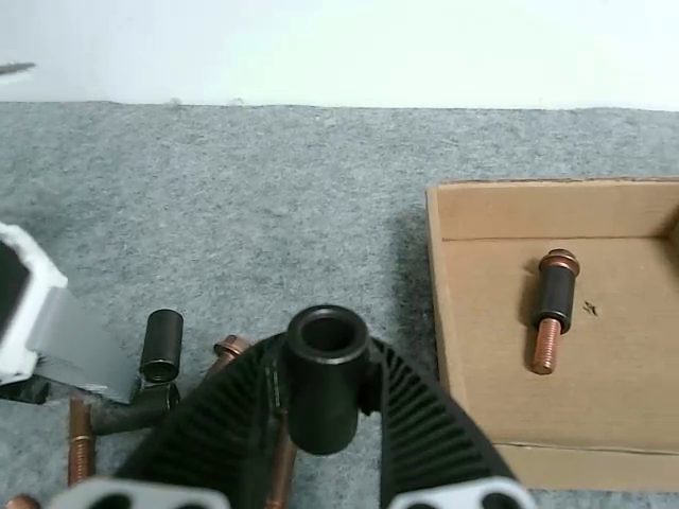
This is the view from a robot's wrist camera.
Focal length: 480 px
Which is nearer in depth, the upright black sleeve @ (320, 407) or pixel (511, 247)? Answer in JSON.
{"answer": "upright black sleeve @ (320, 407)"}
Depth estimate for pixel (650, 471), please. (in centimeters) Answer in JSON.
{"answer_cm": 16.8}
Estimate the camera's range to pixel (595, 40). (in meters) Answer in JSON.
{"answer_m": 0.381}
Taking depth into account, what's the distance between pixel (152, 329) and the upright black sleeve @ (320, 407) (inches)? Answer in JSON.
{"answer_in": 6.1}
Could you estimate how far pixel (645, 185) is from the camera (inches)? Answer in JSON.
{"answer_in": 10.6}
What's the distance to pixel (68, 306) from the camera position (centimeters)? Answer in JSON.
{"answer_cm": 16.6}
